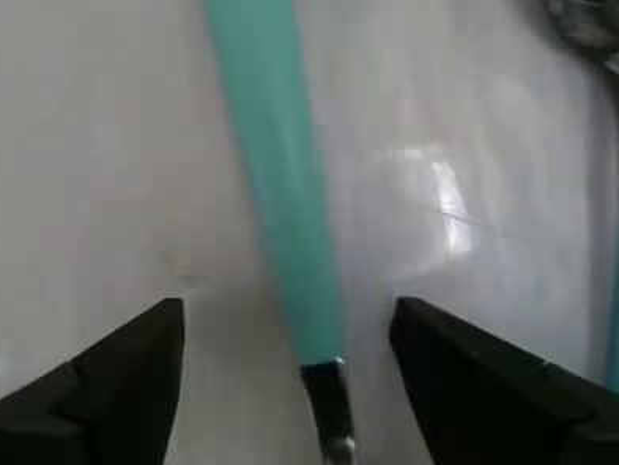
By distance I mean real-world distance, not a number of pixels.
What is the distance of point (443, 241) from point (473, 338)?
0.017 metres

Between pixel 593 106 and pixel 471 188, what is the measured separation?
0.025 m

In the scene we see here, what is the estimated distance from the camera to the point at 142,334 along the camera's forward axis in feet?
0.262

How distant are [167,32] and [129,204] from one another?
31 mm

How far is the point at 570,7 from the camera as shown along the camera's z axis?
9.1 cm

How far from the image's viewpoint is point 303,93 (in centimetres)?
9.0

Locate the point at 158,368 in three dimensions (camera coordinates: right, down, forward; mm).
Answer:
(-24, 22, 79)

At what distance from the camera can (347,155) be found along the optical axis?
0.090 meters

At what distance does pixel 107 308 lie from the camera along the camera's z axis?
8.6 cm

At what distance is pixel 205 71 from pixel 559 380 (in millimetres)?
73

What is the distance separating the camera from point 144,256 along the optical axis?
8.6 cm

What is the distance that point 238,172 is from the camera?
3.50 inches

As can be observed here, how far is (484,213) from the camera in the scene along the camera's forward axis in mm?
91

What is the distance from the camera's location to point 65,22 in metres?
0.085

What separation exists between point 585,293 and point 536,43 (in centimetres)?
4.4

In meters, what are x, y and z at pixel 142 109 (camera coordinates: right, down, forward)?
(-0.029, -0.021, 0.086)

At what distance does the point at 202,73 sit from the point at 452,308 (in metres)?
0.060

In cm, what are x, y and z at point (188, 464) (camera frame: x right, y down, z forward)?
(-2.2, 4.1, 8.8)
